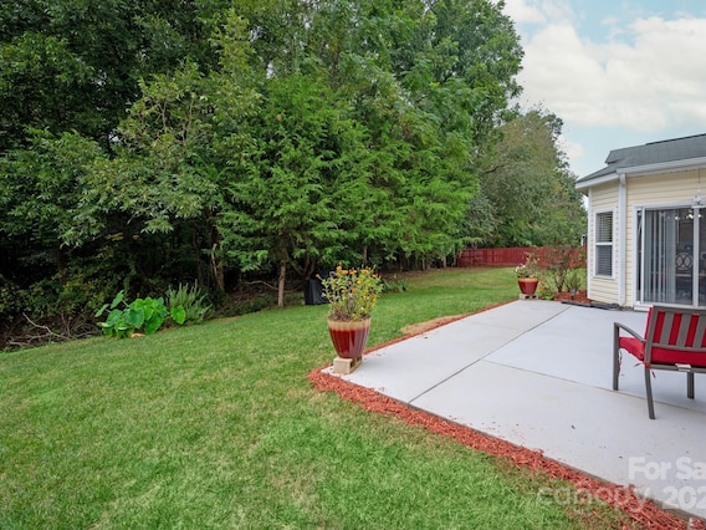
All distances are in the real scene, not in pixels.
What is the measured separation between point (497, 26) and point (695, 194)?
13206mm

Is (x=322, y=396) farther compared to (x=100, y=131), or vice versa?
(x=100, y=131)

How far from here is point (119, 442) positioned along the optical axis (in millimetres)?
2724

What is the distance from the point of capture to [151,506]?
6.65ft

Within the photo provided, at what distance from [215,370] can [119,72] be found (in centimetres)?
957

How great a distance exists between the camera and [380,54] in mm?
10465

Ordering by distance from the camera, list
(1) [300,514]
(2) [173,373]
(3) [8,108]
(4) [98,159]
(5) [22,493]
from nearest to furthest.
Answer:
(1) [300,514] → (5) [22,493] → (2) [173,373] → (4) [98,159] → (3) [8,108]

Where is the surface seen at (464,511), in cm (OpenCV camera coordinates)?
(57, 125, 185)

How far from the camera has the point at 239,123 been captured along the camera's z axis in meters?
8.20

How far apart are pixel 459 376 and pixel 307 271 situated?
23.2ft

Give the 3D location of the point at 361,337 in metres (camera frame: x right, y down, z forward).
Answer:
(0.09, 0.76, 3.81)

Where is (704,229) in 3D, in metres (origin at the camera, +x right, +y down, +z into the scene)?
(6.24, -0.63, 6.38)

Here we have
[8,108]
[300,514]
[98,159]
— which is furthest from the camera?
[8,108]

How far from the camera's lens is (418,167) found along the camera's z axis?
10.2m

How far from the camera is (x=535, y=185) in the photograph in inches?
711

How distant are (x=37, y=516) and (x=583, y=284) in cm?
1098

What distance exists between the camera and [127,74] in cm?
975

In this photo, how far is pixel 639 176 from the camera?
6.95 metres

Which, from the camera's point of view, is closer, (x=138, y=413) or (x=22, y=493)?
(x=22, y=493)

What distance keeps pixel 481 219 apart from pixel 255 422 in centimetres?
1672

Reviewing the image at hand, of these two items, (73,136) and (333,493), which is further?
(73,136)

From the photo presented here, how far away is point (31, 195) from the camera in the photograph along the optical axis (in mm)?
8152

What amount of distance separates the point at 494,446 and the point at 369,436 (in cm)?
83
